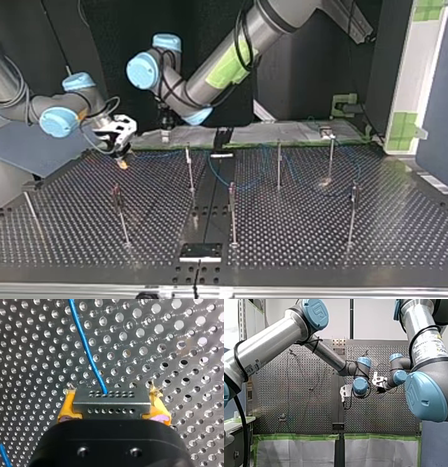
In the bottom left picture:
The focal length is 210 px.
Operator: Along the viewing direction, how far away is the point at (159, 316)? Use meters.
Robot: 0.217 meters
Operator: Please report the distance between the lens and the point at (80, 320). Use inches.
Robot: 9.8 inches
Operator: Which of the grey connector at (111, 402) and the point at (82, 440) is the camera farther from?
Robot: the grey connector at (111, 402)
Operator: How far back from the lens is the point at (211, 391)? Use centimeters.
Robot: 22.7 centimeters
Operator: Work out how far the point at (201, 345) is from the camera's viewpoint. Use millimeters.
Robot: 213 millimeters
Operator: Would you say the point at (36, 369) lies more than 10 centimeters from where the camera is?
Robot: yes
